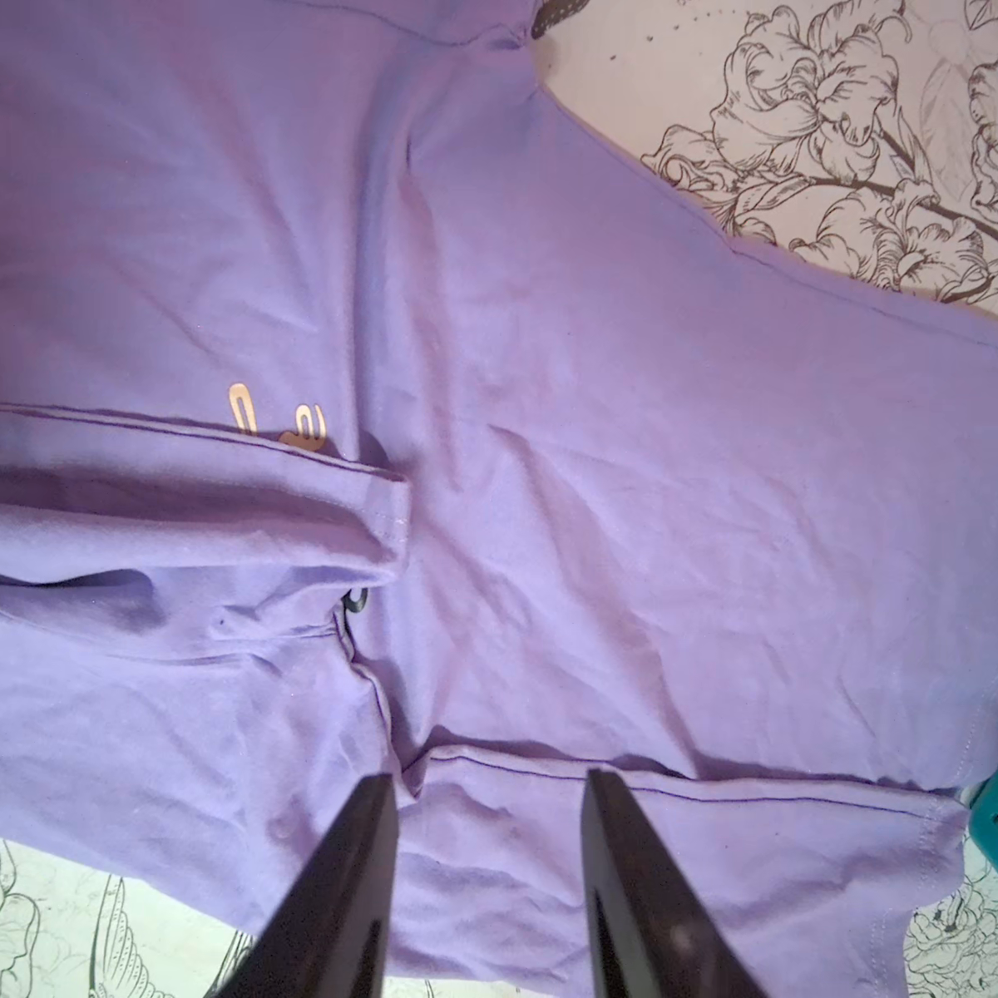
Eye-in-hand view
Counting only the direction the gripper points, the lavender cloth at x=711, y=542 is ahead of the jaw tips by 7 in.
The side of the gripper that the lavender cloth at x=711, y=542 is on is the right.
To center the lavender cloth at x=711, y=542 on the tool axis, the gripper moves 4 in right and 2 in down.
